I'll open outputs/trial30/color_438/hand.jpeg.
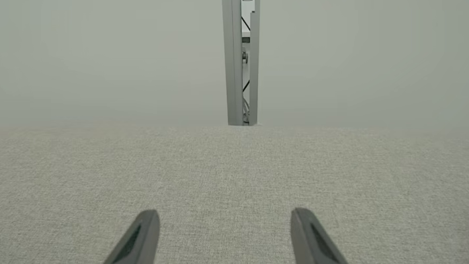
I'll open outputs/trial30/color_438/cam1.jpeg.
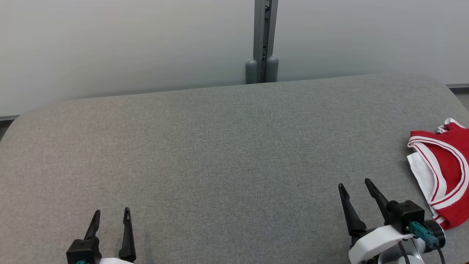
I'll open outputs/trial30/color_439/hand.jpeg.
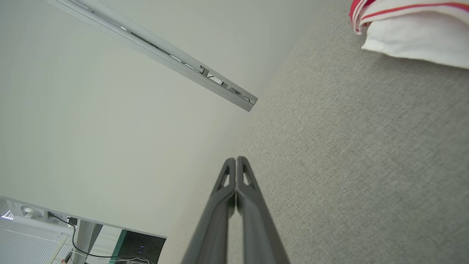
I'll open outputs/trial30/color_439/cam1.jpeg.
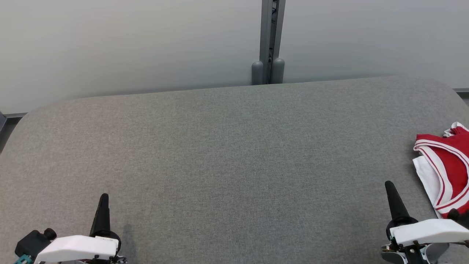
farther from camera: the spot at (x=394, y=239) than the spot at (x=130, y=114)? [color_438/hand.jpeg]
no
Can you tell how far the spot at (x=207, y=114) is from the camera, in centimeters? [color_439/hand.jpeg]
~69.9 cm
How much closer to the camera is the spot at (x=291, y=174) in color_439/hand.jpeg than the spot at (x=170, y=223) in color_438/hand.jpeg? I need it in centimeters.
4.3 cm
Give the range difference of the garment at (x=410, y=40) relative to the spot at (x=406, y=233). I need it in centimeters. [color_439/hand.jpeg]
~2.2 cm
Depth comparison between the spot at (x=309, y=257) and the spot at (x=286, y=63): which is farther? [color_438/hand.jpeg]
the spot at (x=286, y=63)
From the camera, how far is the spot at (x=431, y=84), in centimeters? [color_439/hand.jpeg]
~12.7 cm
